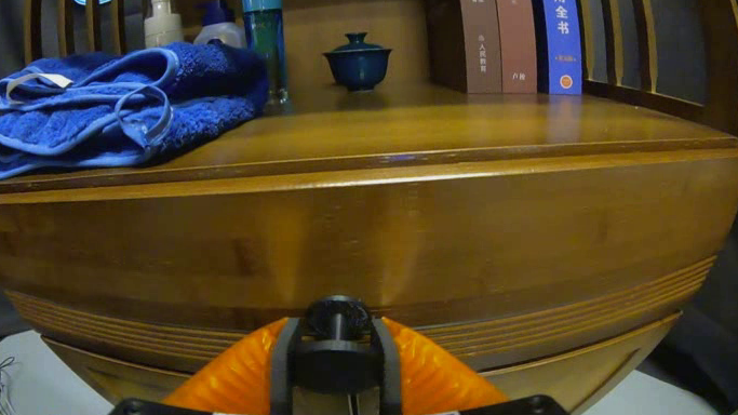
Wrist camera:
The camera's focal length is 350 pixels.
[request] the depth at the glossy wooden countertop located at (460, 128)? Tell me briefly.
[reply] It's about 16.5 centimetres away.
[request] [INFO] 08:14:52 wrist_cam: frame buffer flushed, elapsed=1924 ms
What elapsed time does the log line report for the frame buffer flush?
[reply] The log line reports an elapsed time of 1924 ms.
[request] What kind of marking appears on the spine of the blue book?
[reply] It has white Chinese characters with an orange round emblem below them.
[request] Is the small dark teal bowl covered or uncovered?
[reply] It is covered with a lid.
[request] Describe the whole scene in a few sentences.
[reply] A glossy brown wooden piece of furniture holds a blue towel, several bottles, a small dark teal lidded bowl and a few upright books. Below it, a gripper with orange ribbed fingers reaches in from the bottom edge of the view. The wide-angle lens makes the front of the furniture look curved.
